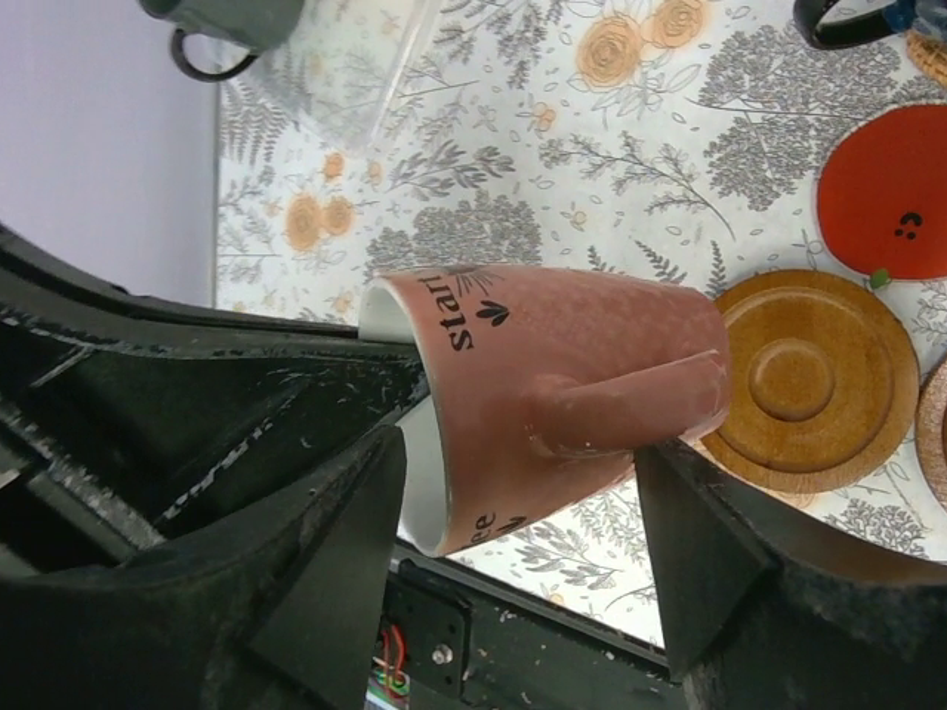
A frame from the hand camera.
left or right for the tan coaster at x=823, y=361 That's right.
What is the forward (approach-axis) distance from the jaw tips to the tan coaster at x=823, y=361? I'd say 11.4 centimetres.
